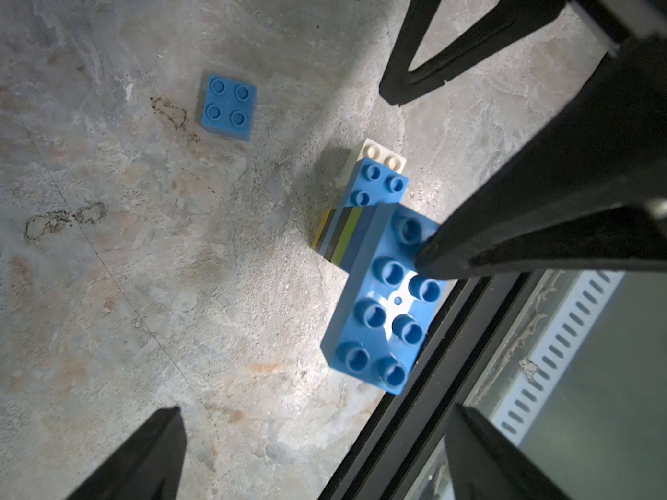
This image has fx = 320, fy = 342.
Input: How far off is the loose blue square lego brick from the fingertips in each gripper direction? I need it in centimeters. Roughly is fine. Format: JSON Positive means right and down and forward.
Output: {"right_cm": -6, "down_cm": -6, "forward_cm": 17}
